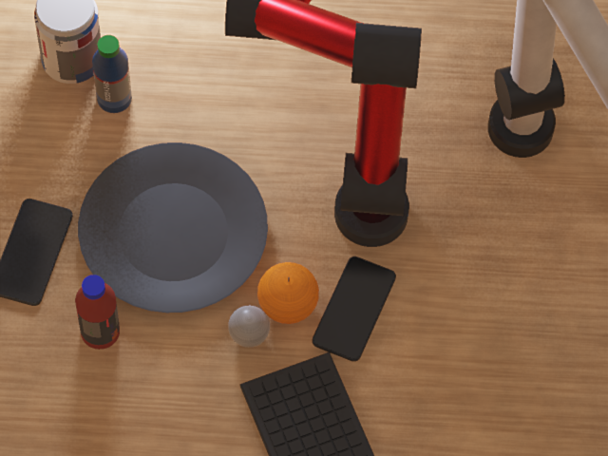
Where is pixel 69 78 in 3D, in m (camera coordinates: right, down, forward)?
(-0.335, -0.214, 3.302)

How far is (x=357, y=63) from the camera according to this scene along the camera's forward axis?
2975mm

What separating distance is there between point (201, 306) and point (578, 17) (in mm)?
648

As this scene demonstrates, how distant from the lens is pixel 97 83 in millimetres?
3242

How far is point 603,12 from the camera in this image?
3392 mm

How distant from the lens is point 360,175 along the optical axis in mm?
3115

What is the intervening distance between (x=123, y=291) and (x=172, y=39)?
1.365 feet

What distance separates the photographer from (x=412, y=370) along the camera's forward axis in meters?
3.136

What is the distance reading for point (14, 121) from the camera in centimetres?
329.4

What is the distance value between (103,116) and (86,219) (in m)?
0.177

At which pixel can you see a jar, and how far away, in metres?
[67, 38], 3.208 metres

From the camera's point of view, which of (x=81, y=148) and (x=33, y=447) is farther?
(x=81, y=148)

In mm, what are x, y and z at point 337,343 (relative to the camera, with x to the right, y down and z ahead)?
(46, 157, 3143)

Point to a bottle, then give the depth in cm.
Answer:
(97,313), 304.1 cm

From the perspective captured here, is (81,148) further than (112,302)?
Yes

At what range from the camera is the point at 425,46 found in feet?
11.027

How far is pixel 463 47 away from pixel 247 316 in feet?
1.821

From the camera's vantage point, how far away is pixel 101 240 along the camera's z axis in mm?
3200
